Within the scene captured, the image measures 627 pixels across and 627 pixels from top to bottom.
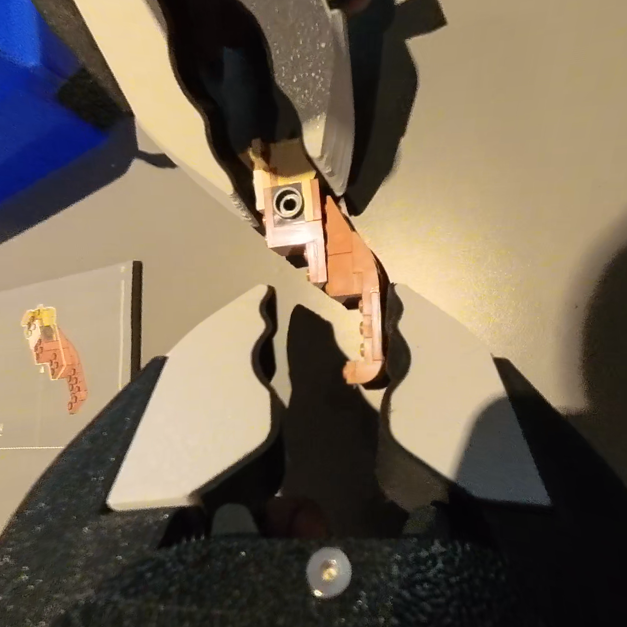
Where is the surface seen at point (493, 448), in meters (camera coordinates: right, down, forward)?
(0.034, 0.026, 0.068)

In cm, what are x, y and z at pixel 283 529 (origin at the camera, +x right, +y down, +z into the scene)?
(-1.1, 8.5, 14.5)

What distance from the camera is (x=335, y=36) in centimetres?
11.2

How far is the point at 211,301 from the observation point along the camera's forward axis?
0.590 ft

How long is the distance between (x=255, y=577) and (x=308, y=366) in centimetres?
10.7

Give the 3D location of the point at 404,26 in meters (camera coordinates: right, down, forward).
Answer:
(0.040, -0.124, 0.162)

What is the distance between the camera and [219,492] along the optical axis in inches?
2.54

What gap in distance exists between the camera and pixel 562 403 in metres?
0.116

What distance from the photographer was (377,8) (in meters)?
0.169

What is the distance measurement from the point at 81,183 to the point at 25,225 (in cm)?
5.0

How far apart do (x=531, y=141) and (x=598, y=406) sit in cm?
9.6

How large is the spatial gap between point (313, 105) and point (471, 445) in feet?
0.364

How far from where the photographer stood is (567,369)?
11.7 centimetres

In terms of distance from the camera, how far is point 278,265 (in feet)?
0.552

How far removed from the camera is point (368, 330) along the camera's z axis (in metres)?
0.130

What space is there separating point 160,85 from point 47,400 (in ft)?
0.565

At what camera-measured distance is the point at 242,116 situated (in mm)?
190

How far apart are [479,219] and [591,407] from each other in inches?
2.92
